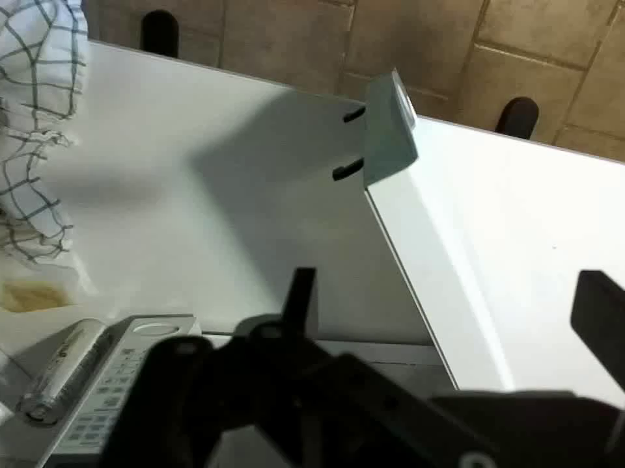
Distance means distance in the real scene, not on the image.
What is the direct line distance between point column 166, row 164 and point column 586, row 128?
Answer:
132.0 centimeters or so.
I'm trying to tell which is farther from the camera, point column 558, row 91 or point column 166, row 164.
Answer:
It would be point column 558, row 91.
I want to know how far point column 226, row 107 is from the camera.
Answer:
56.7 centimeters or so.
